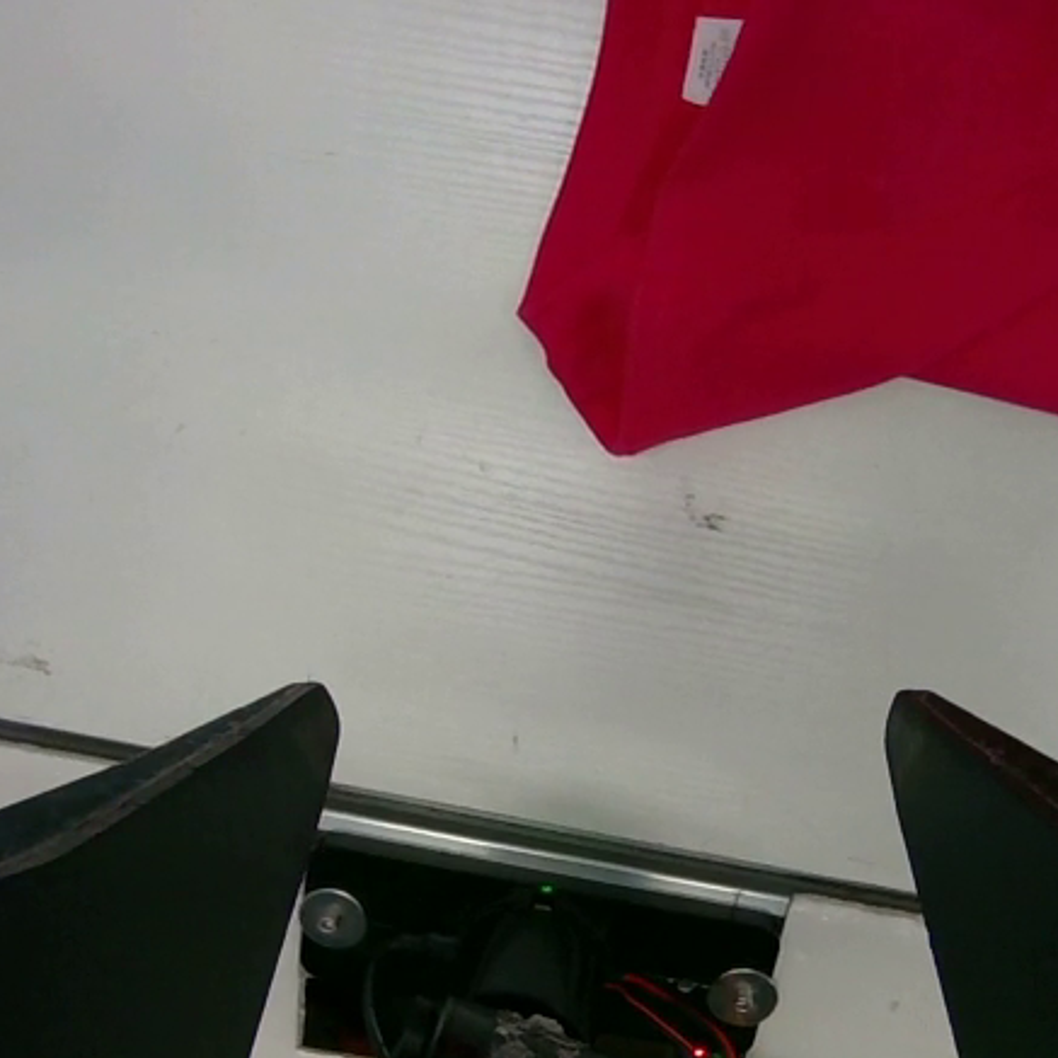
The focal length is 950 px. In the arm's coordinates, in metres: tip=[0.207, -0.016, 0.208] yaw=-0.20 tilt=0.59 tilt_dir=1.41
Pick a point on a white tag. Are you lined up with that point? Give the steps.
White tag: pixel (713, 59)
Spot straight below the gripper: (647, 486)
Offset right in the picture ≈ 0.020 m
Offset up in the picture ≈ 0.136 m
Picture right, in the arm's axes = (cos(yaw), sin(yaw)) = (cos(-0.20), sin(-0.20)) = (0.980, -0.199)
Picture up, in the arm's axes = (-sin(yaw), cos(yaw)) = (0.199, 0.980)
Move = offset right × picture right + offset up × picture up = 0.020 × (0.980, -0.199) + 0.136 × (0.199, 0.980) = (0.047, 0.129) m
New position = tip + move = (0.207, -0.016) + (0.047, 0.129) = (0.254, 0.113) m
Distance to move = √(0.047² + 0.129²) = 0.137 m
Lined up (within 0.02 m)? 0.137 ≥ 0.02, so no
